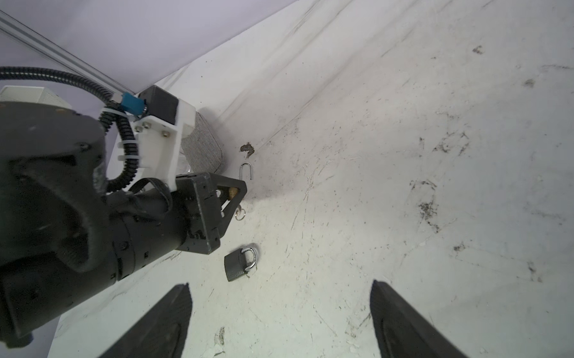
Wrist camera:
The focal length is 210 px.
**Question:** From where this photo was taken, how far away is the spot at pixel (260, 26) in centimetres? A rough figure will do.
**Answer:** 43 cm

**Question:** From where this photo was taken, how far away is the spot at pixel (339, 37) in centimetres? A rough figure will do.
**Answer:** 32 cm

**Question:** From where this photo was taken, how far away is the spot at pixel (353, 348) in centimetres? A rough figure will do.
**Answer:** 21 cm

